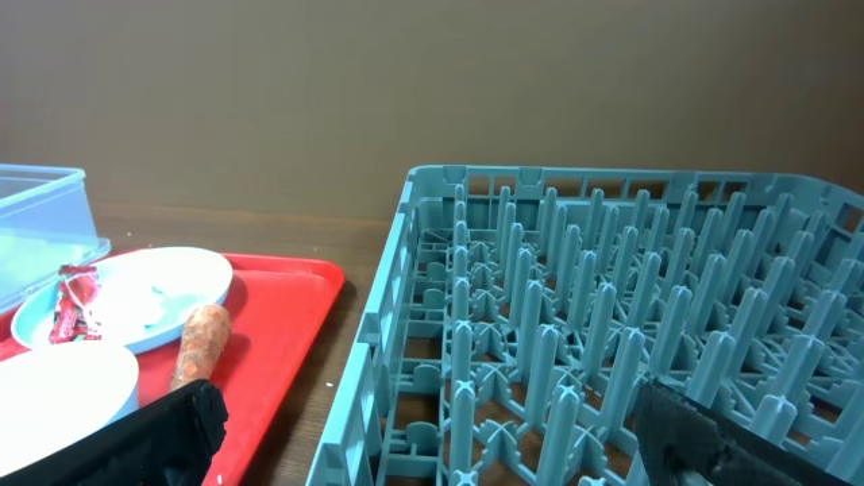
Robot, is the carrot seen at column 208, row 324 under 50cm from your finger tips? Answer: Yes.
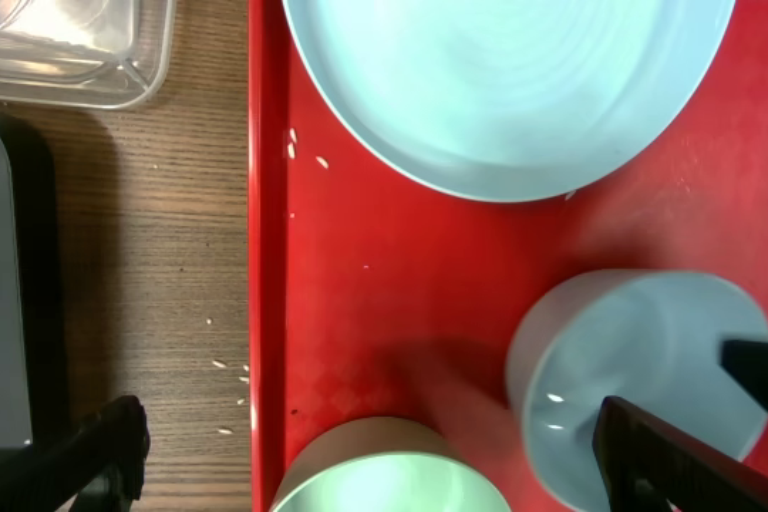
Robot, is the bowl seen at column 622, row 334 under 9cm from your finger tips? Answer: No.
